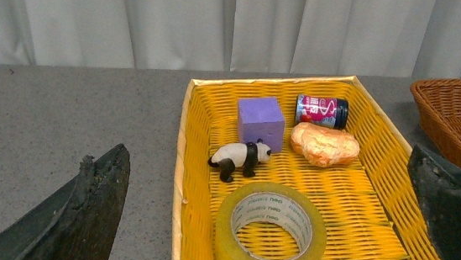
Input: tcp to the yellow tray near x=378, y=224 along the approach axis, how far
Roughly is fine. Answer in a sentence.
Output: The forward distance from the fingertips along the tool axis to the yellow tray near x=378, y=224 is 19 centimetres.
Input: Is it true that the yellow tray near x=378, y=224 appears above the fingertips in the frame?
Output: No.
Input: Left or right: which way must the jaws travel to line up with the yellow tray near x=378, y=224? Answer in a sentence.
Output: In this image, the yellow tray near x=378, y=224 sits on the gripper's right.
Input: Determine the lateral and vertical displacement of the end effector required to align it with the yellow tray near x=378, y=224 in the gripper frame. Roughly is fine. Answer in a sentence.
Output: The in-plane displacement from the gripper axis to the yellow tray near x=378, y=224 amounts to 16 centimetres right and 27 centimetres down.
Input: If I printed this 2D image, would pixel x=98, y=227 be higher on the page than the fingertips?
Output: No.
